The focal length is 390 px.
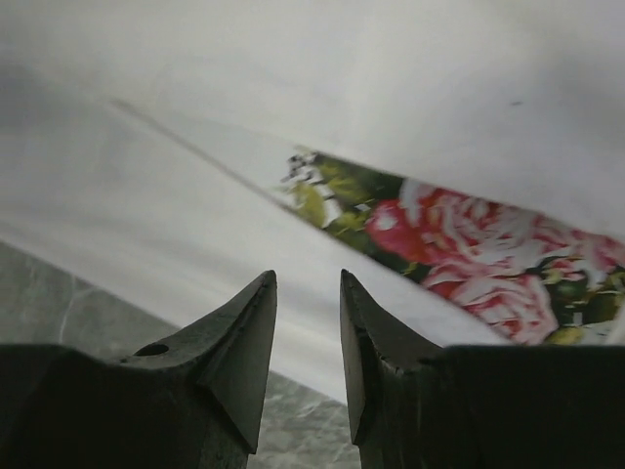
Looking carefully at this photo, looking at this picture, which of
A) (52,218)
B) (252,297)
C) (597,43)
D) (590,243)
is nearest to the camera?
(252,297)

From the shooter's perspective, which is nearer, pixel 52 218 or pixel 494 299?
pixel 494 299

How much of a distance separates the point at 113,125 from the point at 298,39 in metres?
0.118

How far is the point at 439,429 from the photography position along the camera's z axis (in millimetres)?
32

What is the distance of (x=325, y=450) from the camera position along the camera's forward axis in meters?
0.263

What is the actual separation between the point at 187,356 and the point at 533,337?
200mm

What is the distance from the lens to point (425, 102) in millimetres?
183

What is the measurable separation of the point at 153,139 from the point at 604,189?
234mm

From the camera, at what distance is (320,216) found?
211 mm

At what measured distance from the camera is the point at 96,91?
21.6 cm

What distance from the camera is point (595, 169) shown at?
0.581 ft

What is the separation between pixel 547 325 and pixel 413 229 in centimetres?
8.9

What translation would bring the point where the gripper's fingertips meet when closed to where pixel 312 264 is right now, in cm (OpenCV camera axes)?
(0.1, 0.0, 7.2)

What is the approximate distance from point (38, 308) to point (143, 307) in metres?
0.089

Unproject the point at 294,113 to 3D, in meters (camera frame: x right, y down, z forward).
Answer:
(-0.013, -0.061, 0.198)

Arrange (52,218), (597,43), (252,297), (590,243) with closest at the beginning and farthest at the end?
(252,297)
(597,43)
(590,243)
(52,218)

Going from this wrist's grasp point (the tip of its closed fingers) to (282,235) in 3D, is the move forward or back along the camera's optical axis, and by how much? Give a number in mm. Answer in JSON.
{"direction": "forward", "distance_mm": 70}

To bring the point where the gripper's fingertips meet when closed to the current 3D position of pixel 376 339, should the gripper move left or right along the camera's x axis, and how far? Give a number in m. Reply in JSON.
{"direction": "right", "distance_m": 0.017}

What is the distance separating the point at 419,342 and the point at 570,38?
162 mm

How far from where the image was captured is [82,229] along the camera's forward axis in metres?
0.247

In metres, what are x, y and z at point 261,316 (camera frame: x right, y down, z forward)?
(-0.016, 0.023, 0.104)

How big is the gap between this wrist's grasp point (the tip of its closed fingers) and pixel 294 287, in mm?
81

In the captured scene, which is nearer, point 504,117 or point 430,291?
point 504,117

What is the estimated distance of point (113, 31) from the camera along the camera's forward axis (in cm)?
20.4

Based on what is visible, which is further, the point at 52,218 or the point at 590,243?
the point at 52,218

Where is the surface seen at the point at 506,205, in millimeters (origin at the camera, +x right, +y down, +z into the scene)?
(92, -13, 190)

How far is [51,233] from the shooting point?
0.254 m
